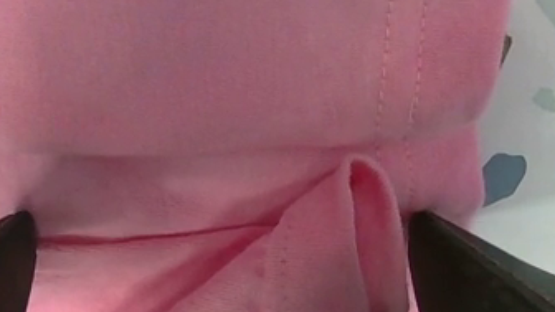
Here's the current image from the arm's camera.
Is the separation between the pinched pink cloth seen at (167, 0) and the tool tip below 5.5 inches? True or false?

true

